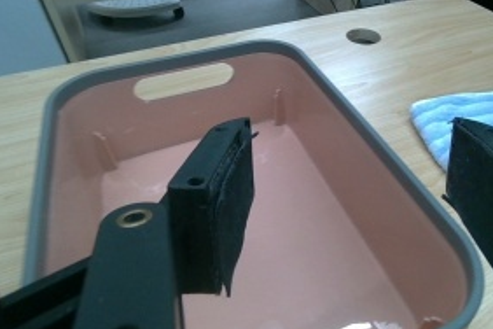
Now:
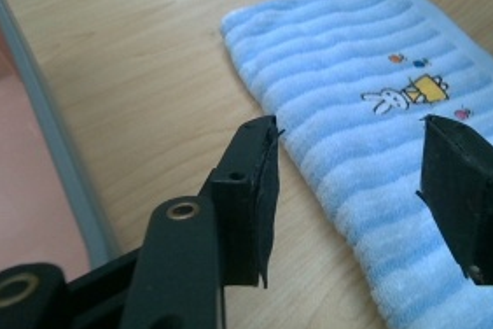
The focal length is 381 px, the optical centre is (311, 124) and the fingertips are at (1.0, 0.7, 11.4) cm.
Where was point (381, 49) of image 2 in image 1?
out of view
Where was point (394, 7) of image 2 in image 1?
out of view
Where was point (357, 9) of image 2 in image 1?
out of view
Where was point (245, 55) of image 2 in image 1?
[434, 134]
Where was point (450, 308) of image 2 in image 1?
out of view
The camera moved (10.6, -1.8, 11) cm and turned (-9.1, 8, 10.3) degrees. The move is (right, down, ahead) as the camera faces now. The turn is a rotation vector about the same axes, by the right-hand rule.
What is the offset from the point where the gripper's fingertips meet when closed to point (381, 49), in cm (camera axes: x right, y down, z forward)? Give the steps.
In image 1: out of view, so can't triangulate
Estimated depth: about 26.5 cm
Right of the camera = (x - centre x) * depth / focal length = (381 - 311) * 26.5 / 381 = 4.9 cm
Down from the camera = (y - centre y) * depth / focal length = (49 - 124) * 26.5 / 381 = -5.2 cm
Offset = (right, down, depth) - fingertips = (4.9, -5.2, 26.5) - (1.0, 0.7, 11.4) = (3.9, -5.9, 15.1) cm
Between the fingers? no
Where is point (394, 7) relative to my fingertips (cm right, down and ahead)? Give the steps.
In image 1: out of view, so can't triangulate
Estimated depth: about 29.5 cm
Right of the camera = (x - centre x) * depth / focal length = (394 - 311) * 29.5 / 381 = 6.4 cm
Down from the camera = (y - centre y) * depth / focal length = (7 - 124) * 29.5 / 381 = -9.1 cm
Offset = (right, down, depth) - fingertips = (6.4, -9.1, 29.5) - (1.0, 0.7, 11.4) = (5.4, -9.8, 18.1) cm
Between the fingers? no
